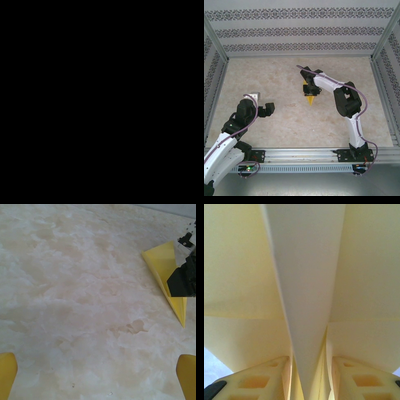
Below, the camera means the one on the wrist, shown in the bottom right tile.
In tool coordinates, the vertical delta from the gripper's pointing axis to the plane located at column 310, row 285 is 44 millimetres up.
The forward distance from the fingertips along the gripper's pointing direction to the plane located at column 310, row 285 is 12 millimetres.
